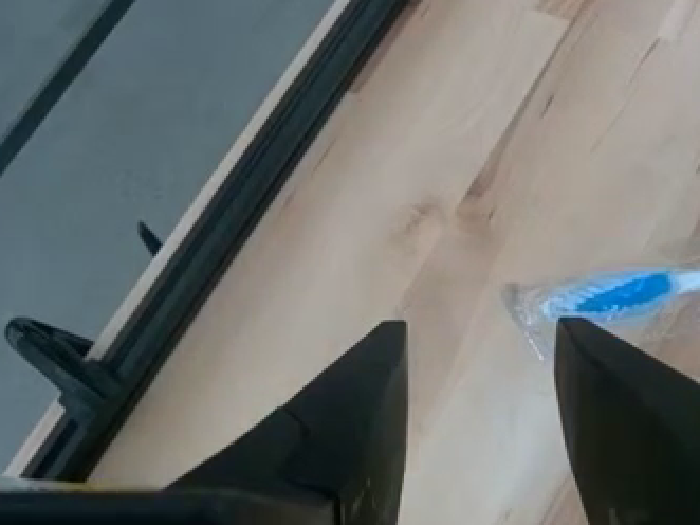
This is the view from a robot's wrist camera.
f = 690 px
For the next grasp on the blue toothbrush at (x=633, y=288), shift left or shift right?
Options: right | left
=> right
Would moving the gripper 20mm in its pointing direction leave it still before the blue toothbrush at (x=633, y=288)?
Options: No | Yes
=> Yes
